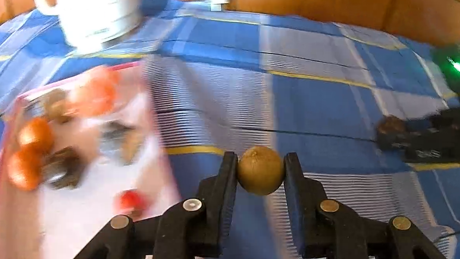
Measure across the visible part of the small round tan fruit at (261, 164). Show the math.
Actual size ≈ 2.4 cm
Edges: (261, 145), (261, 195)
Size in pixels = 195 − 145 = 50 px
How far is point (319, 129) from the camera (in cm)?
27.0
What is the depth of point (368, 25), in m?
0.555
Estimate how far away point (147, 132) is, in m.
0.220
